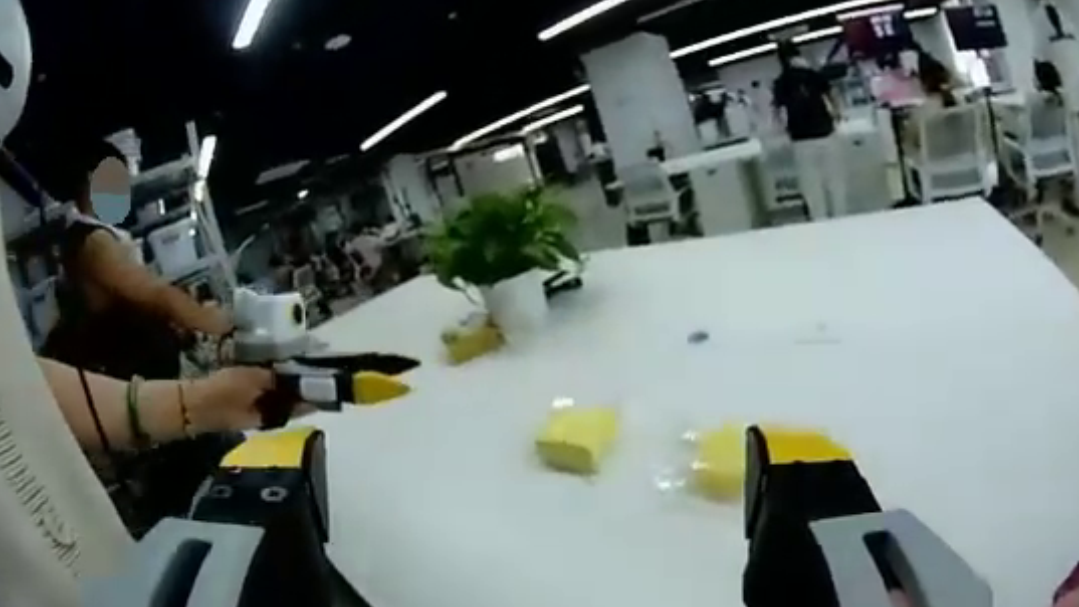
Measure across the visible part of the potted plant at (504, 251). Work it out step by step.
True size: about 26.7 cm
Edge pixels: (476, 288), (547, 196)
Size in pixels = sqrt((547 - 476)^2 + (288 - 196)^2) = 116 px
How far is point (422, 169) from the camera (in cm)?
605.5
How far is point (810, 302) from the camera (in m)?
0.612
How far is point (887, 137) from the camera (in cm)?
234.3
